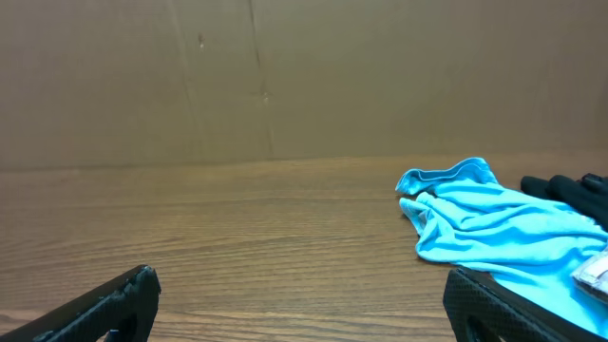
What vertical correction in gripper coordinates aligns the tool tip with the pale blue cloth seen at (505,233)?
13.9 centimeters down.
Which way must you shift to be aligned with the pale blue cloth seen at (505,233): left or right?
Right.
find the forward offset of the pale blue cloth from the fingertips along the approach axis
21.6 centimeters.
